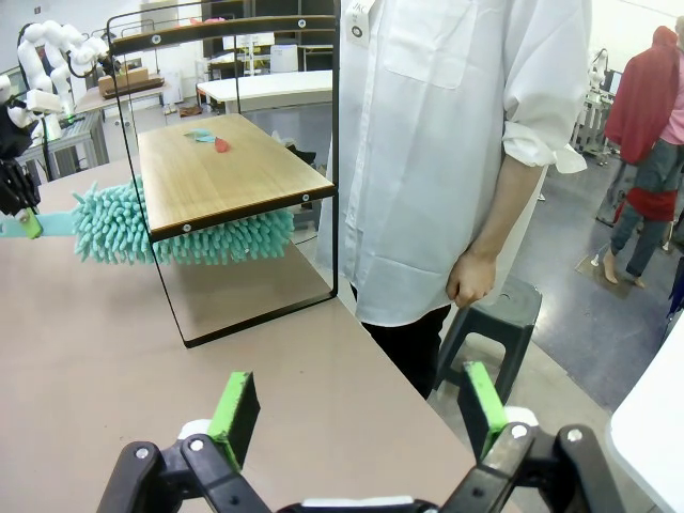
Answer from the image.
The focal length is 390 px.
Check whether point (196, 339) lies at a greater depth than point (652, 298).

No

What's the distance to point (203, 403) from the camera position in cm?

37.7

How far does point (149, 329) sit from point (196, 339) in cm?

7.7

